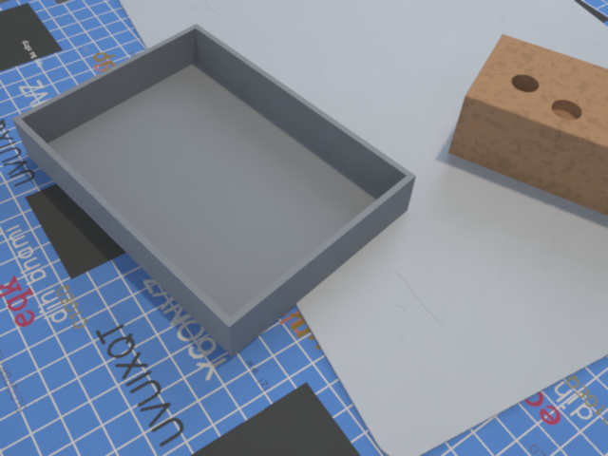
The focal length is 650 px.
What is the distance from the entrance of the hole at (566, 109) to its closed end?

around 0.6 centimeters

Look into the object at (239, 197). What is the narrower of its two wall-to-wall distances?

around 11.4 centimeters

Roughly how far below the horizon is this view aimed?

around 52 deg

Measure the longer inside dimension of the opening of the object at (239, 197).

around 16.1 centimeters

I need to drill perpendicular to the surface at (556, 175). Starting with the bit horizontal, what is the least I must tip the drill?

around 0 deg

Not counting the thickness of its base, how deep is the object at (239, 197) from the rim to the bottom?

around 2.3 centimeters

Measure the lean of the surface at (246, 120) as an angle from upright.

around 90 deg

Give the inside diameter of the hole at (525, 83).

around 1.4 centimeters

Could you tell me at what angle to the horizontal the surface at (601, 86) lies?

around 0 deg

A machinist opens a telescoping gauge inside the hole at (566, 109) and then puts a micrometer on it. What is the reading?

around 1.5 centimeters

